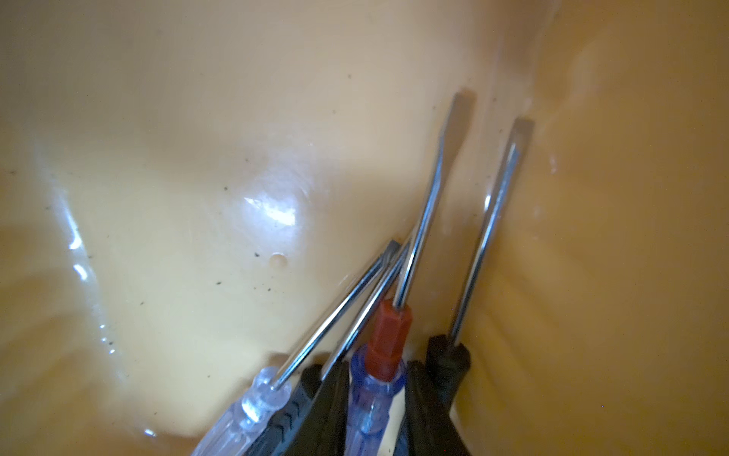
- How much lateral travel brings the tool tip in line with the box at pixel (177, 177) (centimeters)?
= 6.3 to the left
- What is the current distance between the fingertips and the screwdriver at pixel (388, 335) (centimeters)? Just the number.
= 1.7
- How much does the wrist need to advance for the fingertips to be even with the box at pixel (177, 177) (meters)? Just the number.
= 0.019
